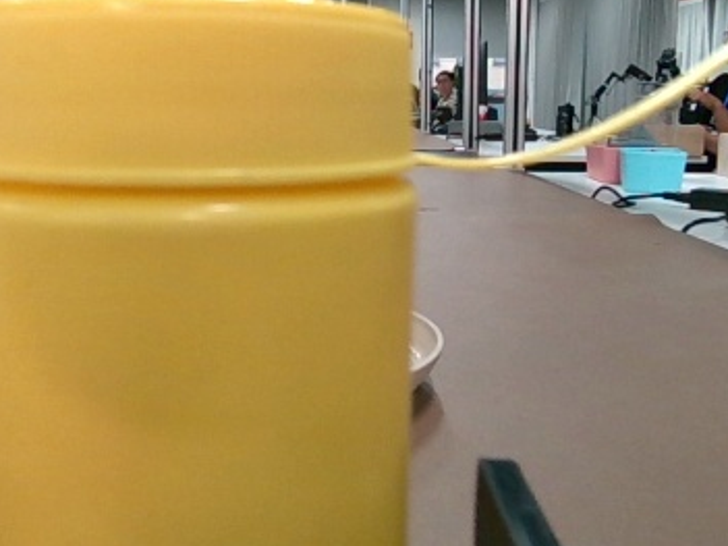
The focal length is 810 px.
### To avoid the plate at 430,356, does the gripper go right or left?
left

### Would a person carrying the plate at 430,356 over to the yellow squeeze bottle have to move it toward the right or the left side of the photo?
left

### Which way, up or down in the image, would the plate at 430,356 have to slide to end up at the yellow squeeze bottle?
up

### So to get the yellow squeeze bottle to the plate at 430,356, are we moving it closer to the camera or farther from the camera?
farther

